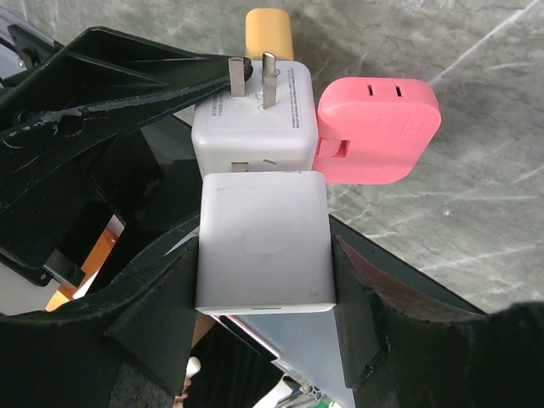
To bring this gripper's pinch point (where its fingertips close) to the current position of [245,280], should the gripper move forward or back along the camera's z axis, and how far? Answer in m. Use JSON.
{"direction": "back", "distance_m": 0.019}

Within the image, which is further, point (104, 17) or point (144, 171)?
point (104, 17)

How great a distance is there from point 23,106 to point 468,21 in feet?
0.654

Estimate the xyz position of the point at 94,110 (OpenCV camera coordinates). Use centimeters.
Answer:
(-7.1, -3.5, 12.8)

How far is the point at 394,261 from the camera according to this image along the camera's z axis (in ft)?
0.982

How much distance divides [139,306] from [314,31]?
19.2 cm

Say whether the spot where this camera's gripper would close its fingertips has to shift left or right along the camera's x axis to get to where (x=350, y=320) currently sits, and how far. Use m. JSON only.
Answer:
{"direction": "right", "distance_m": 0.026}

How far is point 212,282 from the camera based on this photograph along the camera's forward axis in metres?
0.129

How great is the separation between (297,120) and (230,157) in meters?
0.034

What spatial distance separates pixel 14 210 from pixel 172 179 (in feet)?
0.306

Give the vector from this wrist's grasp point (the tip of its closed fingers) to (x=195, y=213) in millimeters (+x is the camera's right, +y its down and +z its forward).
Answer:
(-43, -12, 45)

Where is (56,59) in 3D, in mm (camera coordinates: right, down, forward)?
(-94, -60, 140)

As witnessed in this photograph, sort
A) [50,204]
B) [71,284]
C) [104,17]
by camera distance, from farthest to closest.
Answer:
[104,17]
[71,284]
[50,204]

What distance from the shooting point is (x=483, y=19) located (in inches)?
6.15

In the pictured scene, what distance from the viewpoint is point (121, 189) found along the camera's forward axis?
195 mm

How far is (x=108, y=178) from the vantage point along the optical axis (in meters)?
0.183

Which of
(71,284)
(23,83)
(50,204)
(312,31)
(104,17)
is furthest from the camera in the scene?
(104,17)

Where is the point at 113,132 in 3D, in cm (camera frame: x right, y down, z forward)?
(-6.7, -2.9, 13.6)

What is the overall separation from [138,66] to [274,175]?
0.087 m

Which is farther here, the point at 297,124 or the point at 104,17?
the point at 104,17

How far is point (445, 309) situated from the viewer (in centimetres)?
6.8

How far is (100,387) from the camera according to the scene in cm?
6.6

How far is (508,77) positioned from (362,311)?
0.153 meters

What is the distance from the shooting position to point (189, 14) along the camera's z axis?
25.4cm

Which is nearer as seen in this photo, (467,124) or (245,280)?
(245,280)

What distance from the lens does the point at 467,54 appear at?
169 millimetres

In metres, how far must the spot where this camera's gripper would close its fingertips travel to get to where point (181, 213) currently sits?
0.071
